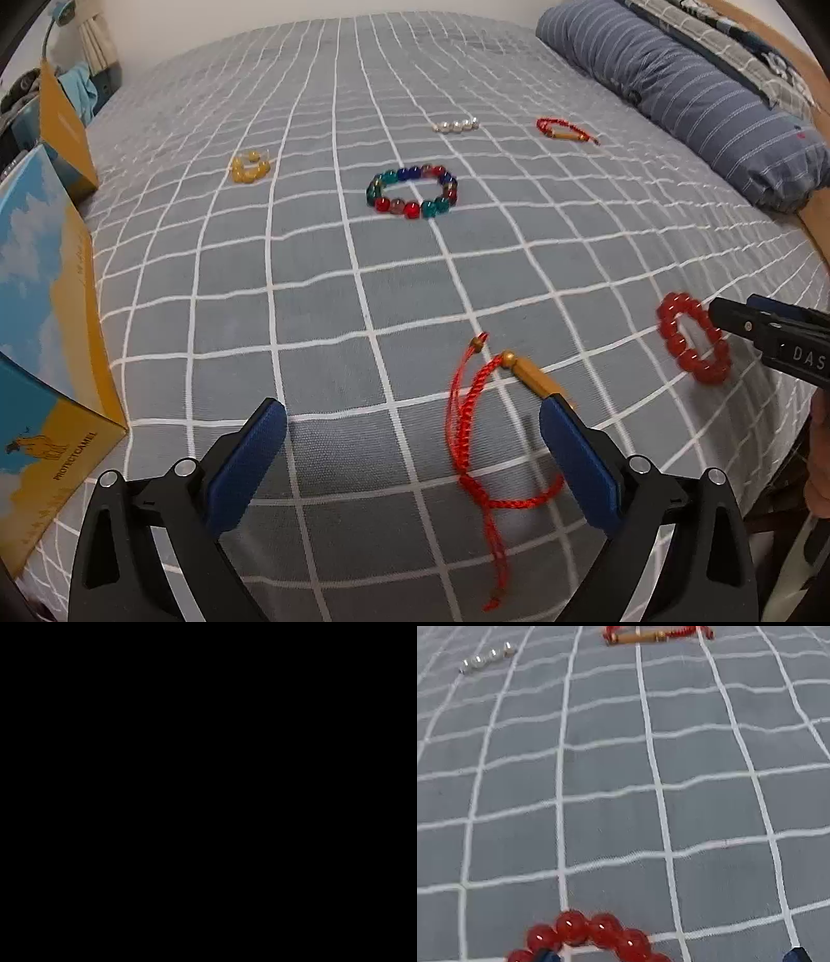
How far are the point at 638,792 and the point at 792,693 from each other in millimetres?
124

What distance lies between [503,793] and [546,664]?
0.126 meters

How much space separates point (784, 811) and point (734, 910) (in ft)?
0.183

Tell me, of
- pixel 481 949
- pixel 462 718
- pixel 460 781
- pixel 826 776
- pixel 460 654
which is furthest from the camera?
pixel 460 654

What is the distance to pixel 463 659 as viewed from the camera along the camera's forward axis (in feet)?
1.050

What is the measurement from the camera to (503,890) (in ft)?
0.545

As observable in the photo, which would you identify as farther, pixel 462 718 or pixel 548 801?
pixel 462 718

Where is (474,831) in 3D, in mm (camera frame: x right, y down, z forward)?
(-75, 16, 187)

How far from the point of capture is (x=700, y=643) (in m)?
0.275

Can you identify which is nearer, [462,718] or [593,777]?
[593,777]

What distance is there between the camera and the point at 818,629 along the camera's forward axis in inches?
11.43

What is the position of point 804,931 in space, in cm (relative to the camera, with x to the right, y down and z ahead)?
(7.3, 5.4, 13.9)

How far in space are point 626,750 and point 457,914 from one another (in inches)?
4.65

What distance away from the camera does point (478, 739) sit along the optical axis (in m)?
0.232

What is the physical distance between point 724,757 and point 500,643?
0.796 feet

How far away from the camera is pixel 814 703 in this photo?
221 mm

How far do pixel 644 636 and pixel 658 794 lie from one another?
15.7 cm

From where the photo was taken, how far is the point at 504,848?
179mm

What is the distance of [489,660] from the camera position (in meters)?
0.302

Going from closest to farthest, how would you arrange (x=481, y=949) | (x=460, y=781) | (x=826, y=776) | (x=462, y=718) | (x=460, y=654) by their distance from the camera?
1. (x=481, y=949)
2. (x=826, y=776)
3. (x=460, y=781)
4. (x=462, y=718)
5. (x=460, y=654)

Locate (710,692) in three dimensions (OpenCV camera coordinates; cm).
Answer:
(5.2, -6.4, 23.3)

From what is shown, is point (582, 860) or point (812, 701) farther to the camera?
point (812, 701)

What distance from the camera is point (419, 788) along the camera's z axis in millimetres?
211
